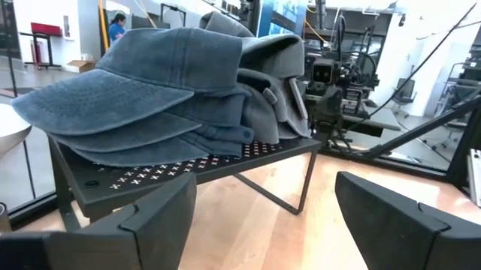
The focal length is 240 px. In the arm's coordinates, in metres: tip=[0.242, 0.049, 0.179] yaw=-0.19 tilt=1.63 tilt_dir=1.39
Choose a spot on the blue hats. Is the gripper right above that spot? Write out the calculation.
Blue hats: at (151, 83)
Where the gripper would land: below the image
Gap right in the image ≈ -0.095 m
Gap up in the image ≈ 0.121 m
Image right, in the arm's axes = (cos(yaw), sin(yaw)) = (cos(-0.19), sin(-0.19)) = (0.982, -0.189)
Image up, in the arm's axes = (-sin(yaw), cos(yaw)) = (0.189, 0.982)
Move = gap right × image right + gap up × image up = -0.095 × (0.982, -0.189) + 0.121 × (0.189, 0.982) = (-0.070, 0.137) m
Target = tip + move = (0.242, 0.049) + (-0.070, 0.137) = (0.172, 0.186) m
Length of the move = √((-0.070)² + 0.137²) = 0.154 m
Lined up (within 0.02 m)? 0.154 ≥ 0.02, so no
